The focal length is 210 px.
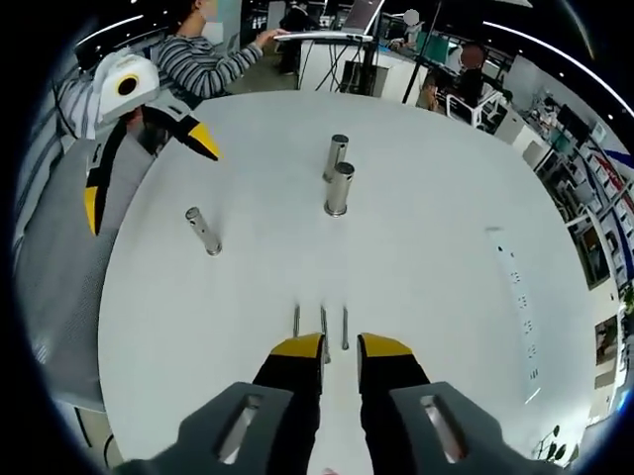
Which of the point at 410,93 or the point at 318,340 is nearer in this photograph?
the point at 318,340

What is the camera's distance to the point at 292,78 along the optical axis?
2438 millimetres

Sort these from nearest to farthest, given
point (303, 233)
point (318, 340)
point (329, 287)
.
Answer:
point (318, 340) < point (329, 287) < point (303, 233)

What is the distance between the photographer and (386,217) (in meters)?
0.248

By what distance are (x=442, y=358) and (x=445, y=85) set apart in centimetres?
232.2

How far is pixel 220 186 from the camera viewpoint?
24.3 centimetres

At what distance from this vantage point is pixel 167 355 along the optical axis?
0.438ft

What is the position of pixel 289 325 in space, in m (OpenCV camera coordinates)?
(-0.036, 0.073, 0.172)

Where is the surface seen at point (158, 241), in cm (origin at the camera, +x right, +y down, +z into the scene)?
(-20.8, 0.0, 19.1)

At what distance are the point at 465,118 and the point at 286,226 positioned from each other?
84.46 inches

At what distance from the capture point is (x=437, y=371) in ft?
0.527

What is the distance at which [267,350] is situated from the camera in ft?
0.518

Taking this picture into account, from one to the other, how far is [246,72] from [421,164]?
4.076m

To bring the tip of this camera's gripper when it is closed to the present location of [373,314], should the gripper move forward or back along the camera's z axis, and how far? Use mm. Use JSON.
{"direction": "forward", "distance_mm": 61}

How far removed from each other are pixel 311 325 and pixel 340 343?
0.100 ft

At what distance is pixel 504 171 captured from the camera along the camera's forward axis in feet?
1.324

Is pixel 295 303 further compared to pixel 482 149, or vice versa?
pixel 482 149

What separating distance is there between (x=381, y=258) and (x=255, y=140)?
27.2 cm

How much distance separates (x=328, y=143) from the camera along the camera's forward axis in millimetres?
313

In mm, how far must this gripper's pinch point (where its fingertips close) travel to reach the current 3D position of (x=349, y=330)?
56

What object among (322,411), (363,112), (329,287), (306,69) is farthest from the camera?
(306,69)

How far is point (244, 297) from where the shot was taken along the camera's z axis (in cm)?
17.9

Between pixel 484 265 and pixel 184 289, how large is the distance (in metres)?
0.367

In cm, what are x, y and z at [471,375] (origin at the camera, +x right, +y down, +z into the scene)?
(15.5, 14.8, 15.7)

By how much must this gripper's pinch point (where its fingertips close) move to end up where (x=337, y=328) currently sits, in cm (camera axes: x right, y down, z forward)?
(0.2, 1.5, 5.1)

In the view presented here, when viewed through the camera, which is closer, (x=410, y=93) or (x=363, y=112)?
(x=363, y=112)

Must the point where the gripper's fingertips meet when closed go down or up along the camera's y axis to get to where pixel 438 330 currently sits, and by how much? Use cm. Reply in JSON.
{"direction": "down", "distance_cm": 2.9}
